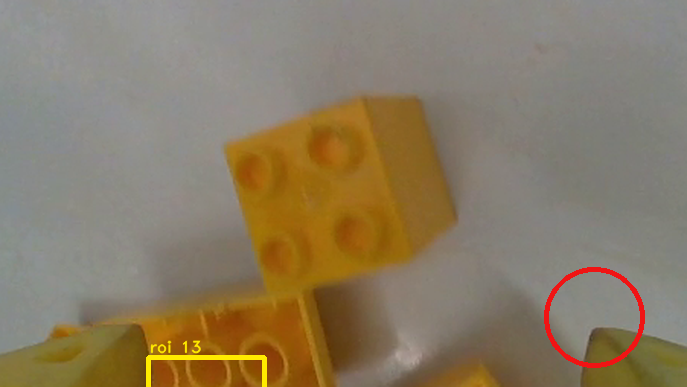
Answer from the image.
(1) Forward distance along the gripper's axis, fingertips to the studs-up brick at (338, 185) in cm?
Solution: 2.7cm
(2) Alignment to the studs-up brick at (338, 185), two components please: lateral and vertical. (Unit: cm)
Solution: 0.5cm to the left, 1.5cm up
